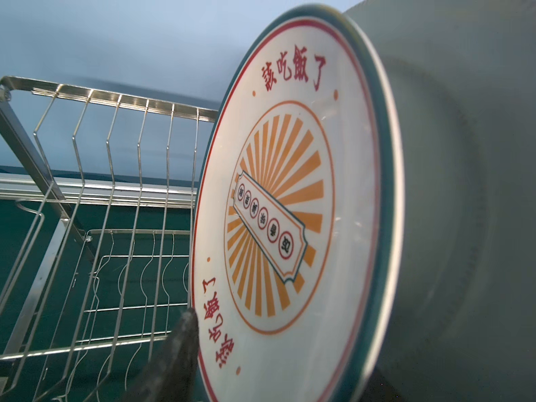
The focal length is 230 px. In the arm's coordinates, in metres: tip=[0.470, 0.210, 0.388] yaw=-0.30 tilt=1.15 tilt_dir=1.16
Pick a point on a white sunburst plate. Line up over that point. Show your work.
White sunburst plate: pixel (300, 210)
Going straight down, the gripper lands at: (223, 338)
Offset right in the picture ≈ 0.021 m
Offset up in the picture ≈ 0.040 m
Picture right, in the arm's axes = (cos(yaw), sin(yaw)) = (cos(-0.30), sin(-0.30)) = (0.955, -0.296)
Picture up, in the arm's axes = (-sin(yaw), cos(yaw)) = (0.296, 0.955)
Move = offset right * picture right + offset up * picture up = 0.021 * (0.955, -0.296) + 0.040 * (0.296, 0.955) = (0.032, 0.032) m
Goal = tip + move = (0.470, 0.210) + (0.032, 0.032) = (0.502, 0.242) m
Distance to move = sqrt(0.032^2 + 0.032^2) = 0.045 m
Lined up before moving (within 0.02 m)? 0.045 >= 0.02, so no
